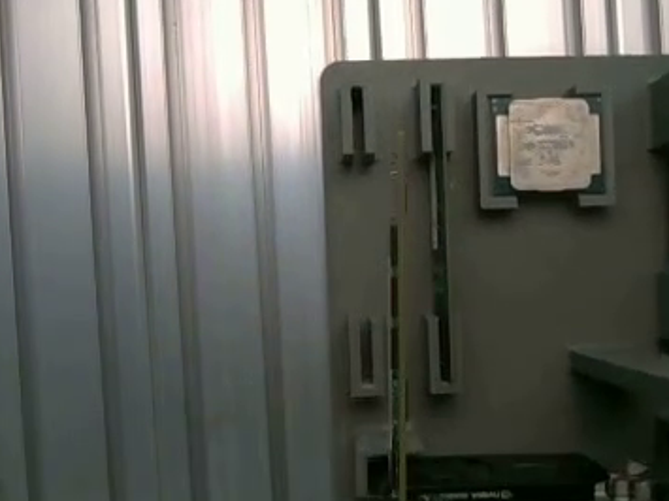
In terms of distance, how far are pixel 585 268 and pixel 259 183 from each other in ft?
0.54

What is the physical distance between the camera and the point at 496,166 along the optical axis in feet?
1.15

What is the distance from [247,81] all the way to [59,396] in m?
0.18

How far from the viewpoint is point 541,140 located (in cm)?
34.7

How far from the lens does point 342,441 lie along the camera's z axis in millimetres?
356

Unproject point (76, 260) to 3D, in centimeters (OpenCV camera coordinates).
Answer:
(-12.5, 0.5, 36.5)

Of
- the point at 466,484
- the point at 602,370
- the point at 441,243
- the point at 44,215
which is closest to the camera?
the point at 466,484

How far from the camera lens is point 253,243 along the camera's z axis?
14.37 inches

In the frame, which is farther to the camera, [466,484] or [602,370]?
[602,370]

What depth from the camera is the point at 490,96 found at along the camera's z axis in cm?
35.2

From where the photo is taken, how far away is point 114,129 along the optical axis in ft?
1.21

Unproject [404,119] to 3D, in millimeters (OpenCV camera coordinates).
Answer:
(34, -63, 361)

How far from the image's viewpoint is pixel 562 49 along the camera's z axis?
0.37 metres

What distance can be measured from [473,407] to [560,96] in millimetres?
157

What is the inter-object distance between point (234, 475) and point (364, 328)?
0.10 metres

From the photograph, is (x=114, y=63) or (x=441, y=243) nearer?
(x=441, y=243)

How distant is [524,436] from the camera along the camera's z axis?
0.35 meters
